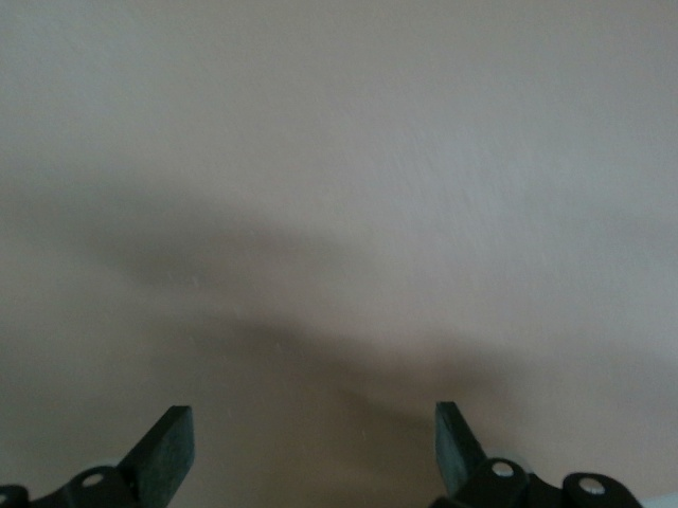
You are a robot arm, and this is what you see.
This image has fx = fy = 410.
measured depth of point (386, 174) (centimeters) = 23.7
camera range to point (162, 121) (centimeters) = 22.9
point (445, 382) camera distance (centimeters) = 25.6
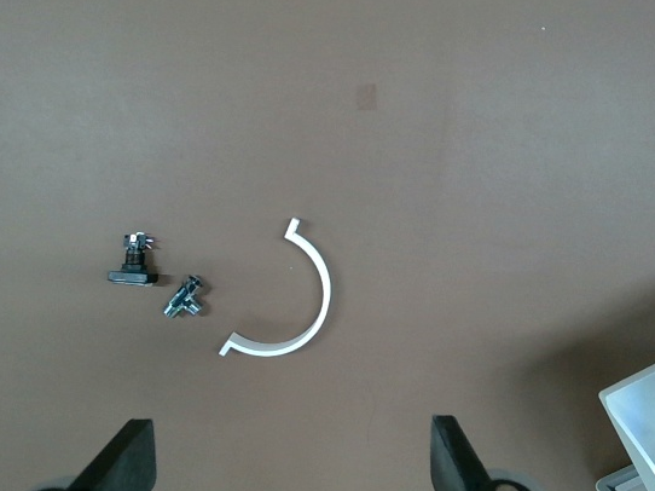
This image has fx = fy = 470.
measured depth of point (166, 276) (centimeters) = 59.2
camera range to point (496, 209) (centimeters) = 56.1
point (243, 313) camera distance (centimeters) = 59.2
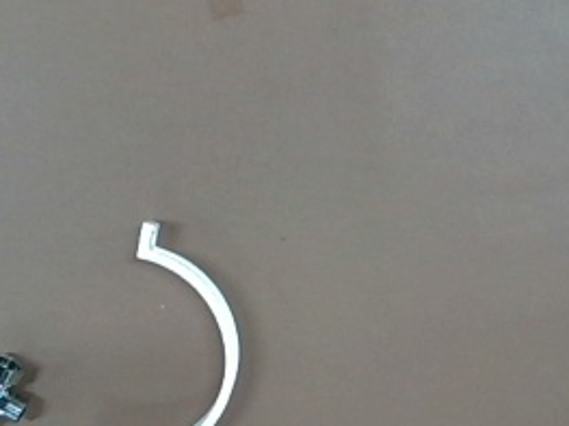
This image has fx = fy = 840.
measured depth of point (505, 5) (centimeters) = 58.3
camera range to point (202, 340) (centimeters) = 60.7
point (7, 50) camera distance (centimeters) = 59.9
